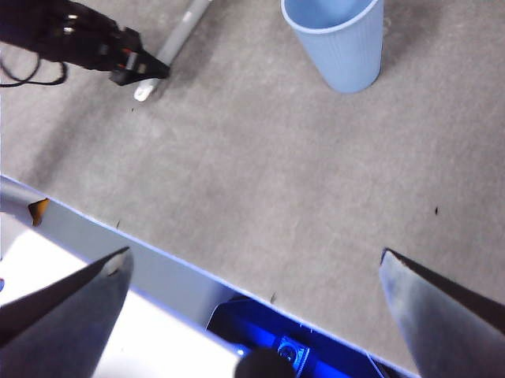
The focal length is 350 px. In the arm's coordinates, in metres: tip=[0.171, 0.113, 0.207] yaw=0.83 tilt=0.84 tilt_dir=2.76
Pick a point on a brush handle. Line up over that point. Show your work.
Brush handle: at (177, 35)
Going straight down, the gripper lands at: (341, 304)
Gap right in the picture ≈ -0.189 m
Gap up in the picture ≈ 0.354 m
Picture right, in the arm's axes = (cos(yaw), sin(yaw)) = (cos(0.83), sin(0.83)) = (0.675, 0.738)
Picture up, in the arm's axes = (-sin(yaw), cos(yaw)) = (-0.738, 0.675)
Move = gap right · picture right + gap up · picture up = -0.189 · (0.675, 0.738) + 0.354 · (-0.738, 0.675) = (-0.389, 0.099) m
Goal = tip + move = (0.171, 0.113) + (-0.389, 0.099) = (-0.218, 0.212) m
Distance to move = √((-0.389)² + 0.099²) = 0.401 m
Lined up before moving (within 0.02 m)? 0.401 ≥ 0.02, so no
